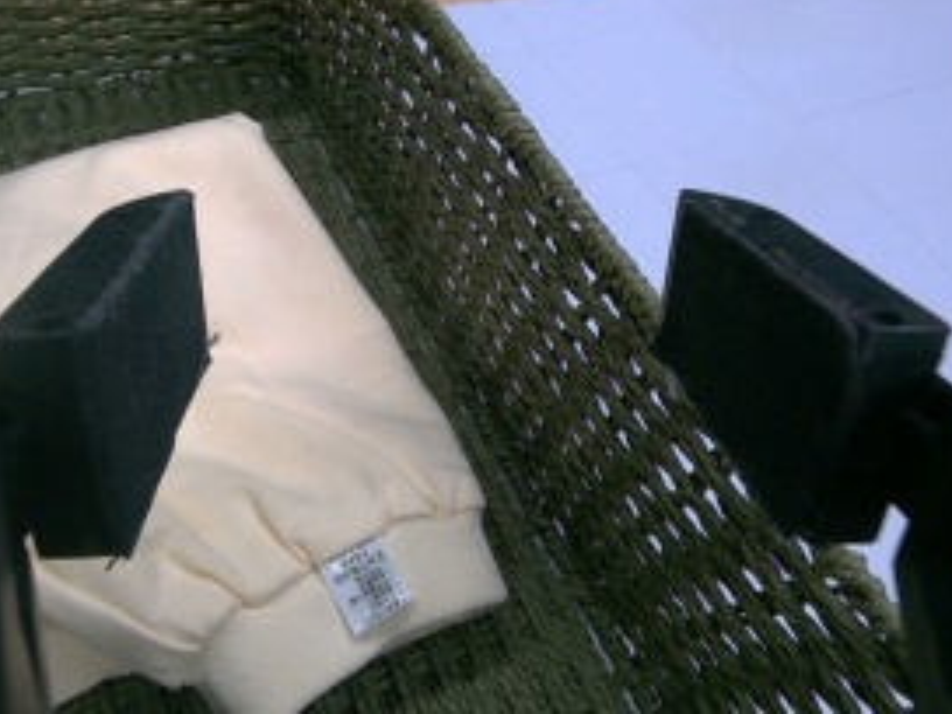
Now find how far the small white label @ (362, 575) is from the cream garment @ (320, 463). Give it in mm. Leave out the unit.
34
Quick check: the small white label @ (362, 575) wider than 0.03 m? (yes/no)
No
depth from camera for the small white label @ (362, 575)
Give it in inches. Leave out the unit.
8.1
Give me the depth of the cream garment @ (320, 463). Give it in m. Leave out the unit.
0.221
